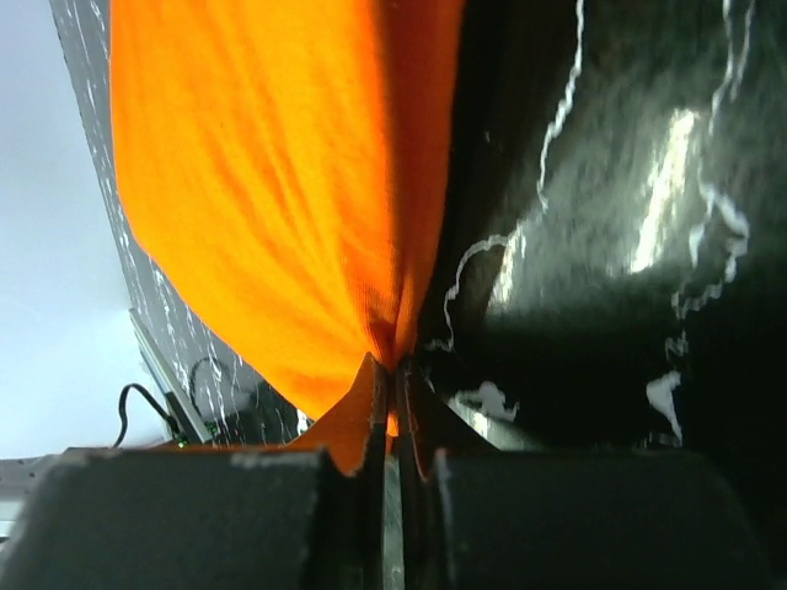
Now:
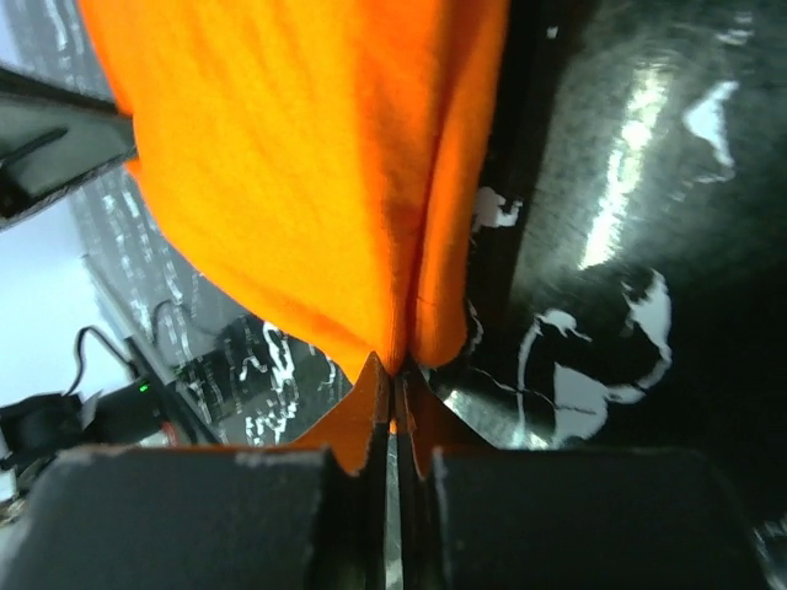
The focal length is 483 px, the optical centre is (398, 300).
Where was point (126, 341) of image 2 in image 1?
[166, 396]
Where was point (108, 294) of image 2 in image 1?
[150, 350]
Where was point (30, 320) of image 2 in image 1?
[78, 369]
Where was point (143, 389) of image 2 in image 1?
[180, 445]
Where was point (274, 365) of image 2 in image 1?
hidden
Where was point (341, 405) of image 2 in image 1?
on the gripper
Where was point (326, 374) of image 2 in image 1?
hidden
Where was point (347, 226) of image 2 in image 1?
hidden
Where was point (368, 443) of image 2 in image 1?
on the gripper
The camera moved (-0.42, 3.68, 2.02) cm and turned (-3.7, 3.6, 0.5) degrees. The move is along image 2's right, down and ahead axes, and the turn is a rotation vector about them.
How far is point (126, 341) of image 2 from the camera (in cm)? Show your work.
In image 1: (166, 396)
Lens distortion: small
Corrected for the turn = (166, 396) rotated by (3.7, -3.6, -0.5) degrees = (131, 369)
Disparity in y = 369 - 341 = 28 px
Pixels from centre = 369 - 300 = 69 px
Depth = (focal length × move down - pixels from centre × move ahead) / disparity = (483 × 3.68 - 69 × 2.02) / 28 = (1777.44 - 139.38) / 28 = 1638.06 / 28 = 58.5 cm
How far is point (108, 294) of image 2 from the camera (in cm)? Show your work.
In image 1: (150, 350)
Lens distortion: small
Corrected for the turn = (150, 350) rotated by (3.7, -3.6, -0.5) degrees = (112, 322)
Disparity in y = 322 - 294 = 28 px
Pixels from centre = 322 - 300 = 22 px
Depth = (focal length × move down - pixels from centre × move ahead) / disparity = (483 × 3.68 - 22 × 2.02) / 28 = (1777.44 - 44.44) / 28 = 1733 / 28 = 61.9 cm
